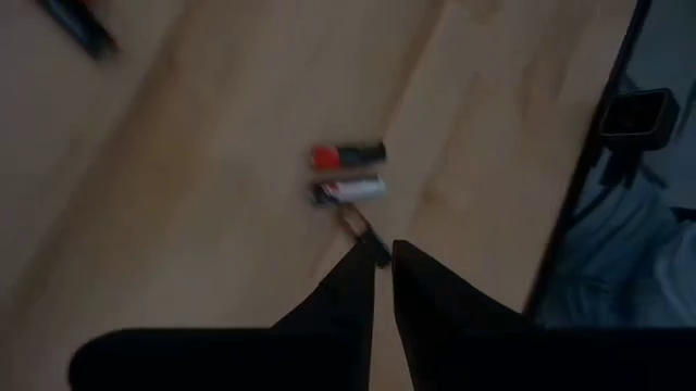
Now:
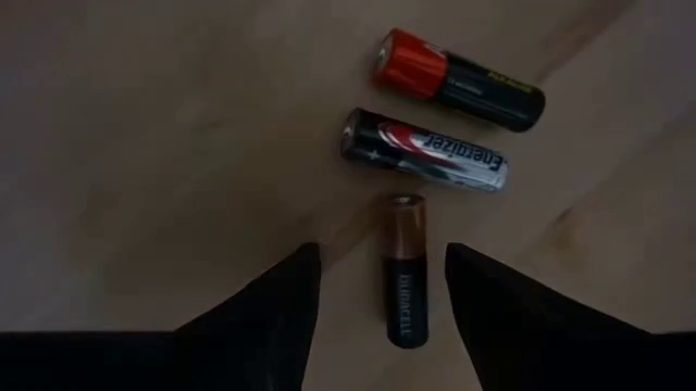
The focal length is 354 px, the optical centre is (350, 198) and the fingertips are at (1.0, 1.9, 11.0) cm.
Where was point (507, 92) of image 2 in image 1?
[368, 151]
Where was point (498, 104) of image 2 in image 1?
[366, 158]
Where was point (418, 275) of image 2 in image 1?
[370, 238]
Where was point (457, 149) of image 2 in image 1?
[357, 181]
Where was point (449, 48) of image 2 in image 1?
[337, 142]
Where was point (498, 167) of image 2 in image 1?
[378, 180]
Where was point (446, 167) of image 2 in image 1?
[356, 191]
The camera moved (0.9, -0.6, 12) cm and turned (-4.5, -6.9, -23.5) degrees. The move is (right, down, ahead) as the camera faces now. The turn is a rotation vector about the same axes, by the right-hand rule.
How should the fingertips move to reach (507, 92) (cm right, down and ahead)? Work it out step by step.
Match in image 1: (368, 151)
Lens distortion: small
With the camera's turn undone = (368, 151) rotated by (4.5, 6.9, 23.5) degrees = (434, 142)
Parallax in x = 434 - 507 = -73 px
Pixels from centre = 434 - 350 = 84 px
Depth = (focal length * move right - pixels from centre * move ahead) / parallax = (354 * 0.9 - 84 * 12) / (-73) = (318.6 - 1008) / (-73) = -689.4 / (-73) = 9.4 cm
Right of the camera = (x - centre x) * depth / focal length = (507 - 350) * 9.4 / 354 = 4.2 cm
Down from the camera = (y - centre y) * depth / focal length = (92 - 198) * 9.4 / 354 = -2.8 cm
Offset = (right, down, depth) - fingertips = (4.2, -2.8, 9.4) - (1.0, 1.9, 11.0) = (3.2, -4.7, -1.6) cm
Would the fingertips close on that exact spot? no
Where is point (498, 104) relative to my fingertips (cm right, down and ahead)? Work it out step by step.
Match in image 1: (366, 158)
Lens distortion: small
With the camera's turn undone = (366, 158) rotated by (4.5, 6.9, 23.5) degrees = (429, 148)
Parallax in x = 429 - 498 = -69 px
Pixels from centre = 429 - 350 = 79 px
Depth = (focal length * move right - pixels from centre * move ahead) / parallax = (354 * 0.9 - 79 * 12) / (-69) = (318.6 - 948) / (-69) = -629.4 / (-69) = 9.1 cm
Right of the camera = (x - centre x) * depth / focal length = (498 - 350) * 9.1 / 354 = 3.8 cm
Down from the camera = (y - centre y) * depth / focal length = (104 - 198) * 9.1 / 354 = -2.4 cm
Offset = (right, down, depth) - fingertips = (3.8, -2.4, 9.1) - (1.0, 1.9, 11.0) = (2.8, -4.3, -1.9) cm
Would the fingertips close on that exact spot? no
